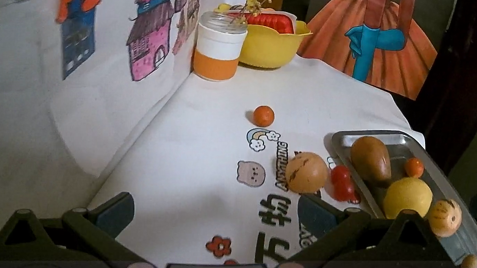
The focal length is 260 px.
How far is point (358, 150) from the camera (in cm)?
29.2
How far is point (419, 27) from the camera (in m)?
0.689
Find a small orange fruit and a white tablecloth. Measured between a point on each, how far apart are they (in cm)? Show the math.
Small orange fruit: pixel (263, 115), depth ≈ 34.5 cm
White tablecloth: pixel (199, 114), depth ≈ 35.4 cm
Offset in the image plane ≈ 8.7 cm
Depth offset = 35.4 − 34.5 = 0.9 cm
Straight-line distance = √(offset in the image plane² + depth offset²) = √(8.7² + 0.9²) = 8.7 cm
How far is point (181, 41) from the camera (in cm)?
31.6
